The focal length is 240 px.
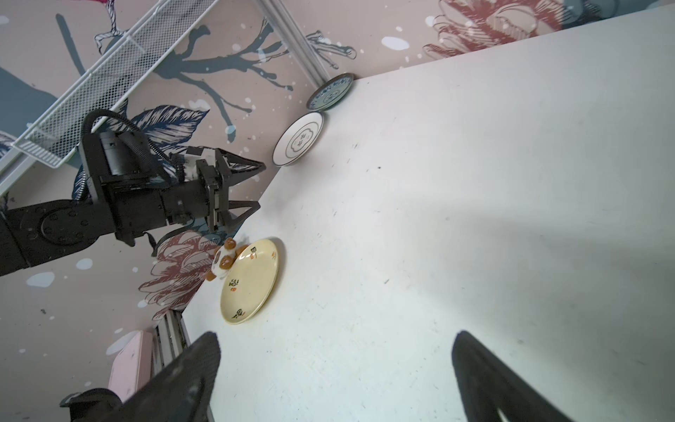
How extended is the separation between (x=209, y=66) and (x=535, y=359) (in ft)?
2.389

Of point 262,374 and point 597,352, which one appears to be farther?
point 262,374

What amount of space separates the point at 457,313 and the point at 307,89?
690 millimetres

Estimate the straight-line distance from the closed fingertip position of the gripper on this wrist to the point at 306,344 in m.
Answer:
0.263

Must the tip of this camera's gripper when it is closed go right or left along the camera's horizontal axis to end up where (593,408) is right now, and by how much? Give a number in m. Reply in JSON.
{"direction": "right", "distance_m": 0.182}

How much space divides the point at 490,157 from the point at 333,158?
296mm

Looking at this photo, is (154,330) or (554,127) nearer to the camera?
(554,127)

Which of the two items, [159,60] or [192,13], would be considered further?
[192,13]

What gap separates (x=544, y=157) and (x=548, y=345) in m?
0.186

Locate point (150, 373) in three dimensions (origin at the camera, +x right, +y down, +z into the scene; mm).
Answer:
(-382, 321, 485)

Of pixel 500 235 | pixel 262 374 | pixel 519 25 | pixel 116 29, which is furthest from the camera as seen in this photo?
pixel 116 29

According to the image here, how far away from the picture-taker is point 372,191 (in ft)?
1.306

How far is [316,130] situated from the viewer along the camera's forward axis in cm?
62.4

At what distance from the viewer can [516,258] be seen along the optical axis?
0.235 metres

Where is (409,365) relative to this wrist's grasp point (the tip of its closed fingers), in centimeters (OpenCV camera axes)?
(7.6, 10.1, 14.7)

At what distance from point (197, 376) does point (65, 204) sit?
0.319m

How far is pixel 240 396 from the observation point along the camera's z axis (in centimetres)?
34.0

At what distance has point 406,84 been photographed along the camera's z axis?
1.635 feet

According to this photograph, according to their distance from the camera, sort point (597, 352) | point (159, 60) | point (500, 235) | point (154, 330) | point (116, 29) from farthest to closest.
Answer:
point (154, 330) → point (116, 29) → point (159, 60) → point (500, 235) → point (597, 352)

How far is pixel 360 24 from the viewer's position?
53.2 centimetres

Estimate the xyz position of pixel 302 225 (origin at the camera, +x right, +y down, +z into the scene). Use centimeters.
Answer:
(-6.5, 3.2, 45.9)

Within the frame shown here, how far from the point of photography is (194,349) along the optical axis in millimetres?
80

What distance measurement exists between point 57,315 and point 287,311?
49.8 centimetres

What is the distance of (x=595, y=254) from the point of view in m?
0.204

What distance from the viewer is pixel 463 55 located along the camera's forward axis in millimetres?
438

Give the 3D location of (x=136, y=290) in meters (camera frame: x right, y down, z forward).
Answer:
(-0.466, 0.181, 0.551)

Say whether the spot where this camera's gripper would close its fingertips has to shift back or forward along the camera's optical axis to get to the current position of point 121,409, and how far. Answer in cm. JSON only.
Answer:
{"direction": "back", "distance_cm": 3.4}
